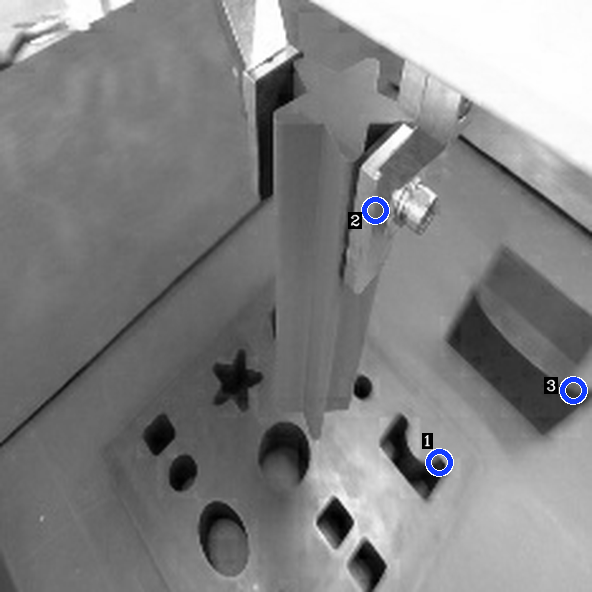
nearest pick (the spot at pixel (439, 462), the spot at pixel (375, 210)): the spot at pixel (375, 210)
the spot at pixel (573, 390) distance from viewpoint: 0.344 m
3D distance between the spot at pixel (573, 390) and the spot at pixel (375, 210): 0.323 m
